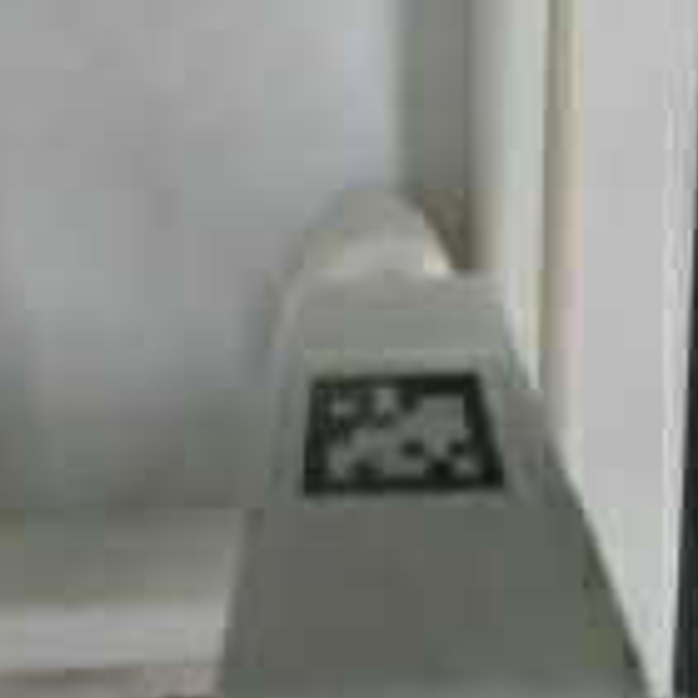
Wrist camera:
> Camera distance of the spot at x=231, y=461?
[A] 4.3 inches [B] 6.2 inches [C] 9.0 inches
[B] 6.2 inches
> Can you tell how far the spot at x=685, y=466 is from the camera?
[A] 3.5 inches [B] 11.9 inches [C] 6.5 inches
[C] 6.5 inches
> What is the depth value of the spot at x=281, y=57?
[A] 1.8 inches [B] 5.8 inches [C] 3.3 inches
[B] 5.8 inches
> what is distance of the spot at x=426, y=97 to the camera
[A] 5.8 inches [B] 9.7 inches
[A] 5.8 inches
> Tell me the distance from the camera to the spot at x=122, y=496.
[A] 4.0 inches [B] 6.2 inches [C] 2.6 inches
[B] 6.2 inches
